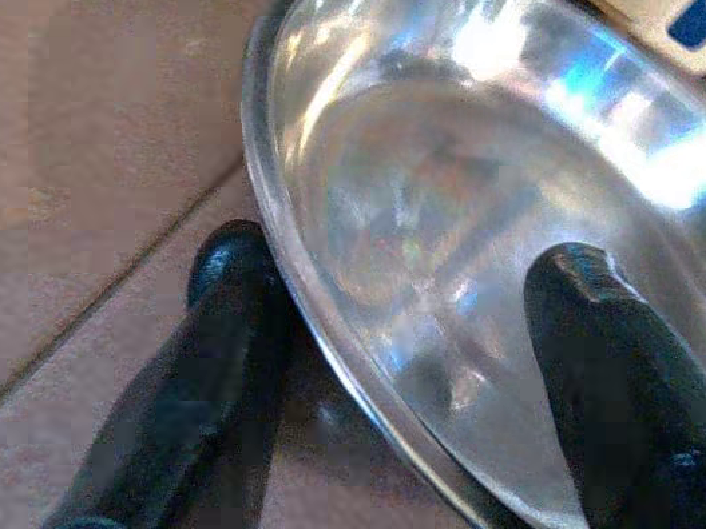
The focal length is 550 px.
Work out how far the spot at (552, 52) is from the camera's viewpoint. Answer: Approximately 7.3 in.
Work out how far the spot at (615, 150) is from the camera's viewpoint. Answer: Approximately 7.5 in.
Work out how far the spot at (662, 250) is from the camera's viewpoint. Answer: Approximately 7.2 in.
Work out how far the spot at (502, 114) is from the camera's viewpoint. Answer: Approximately 7.2 in.
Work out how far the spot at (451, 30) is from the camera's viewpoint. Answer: Approximately 6.8 in.
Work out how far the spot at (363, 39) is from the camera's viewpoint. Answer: Approximately 6.1 in.
